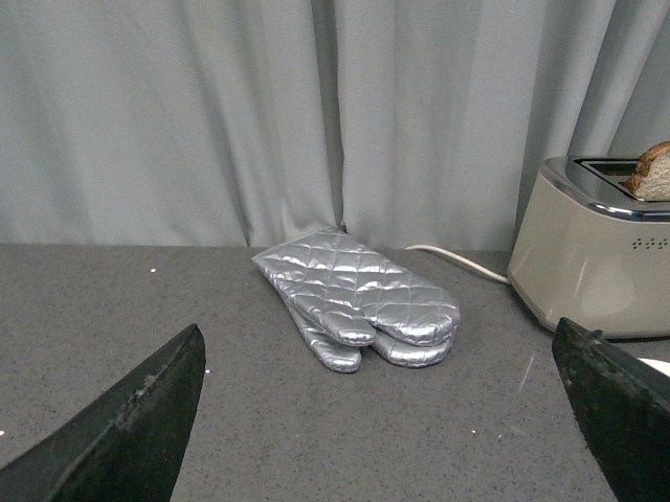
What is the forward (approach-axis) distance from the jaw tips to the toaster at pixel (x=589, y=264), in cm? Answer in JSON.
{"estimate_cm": 29.9}

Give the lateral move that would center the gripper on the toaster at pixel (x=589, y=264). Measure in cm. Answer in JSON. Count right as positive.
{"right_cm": 26.2}

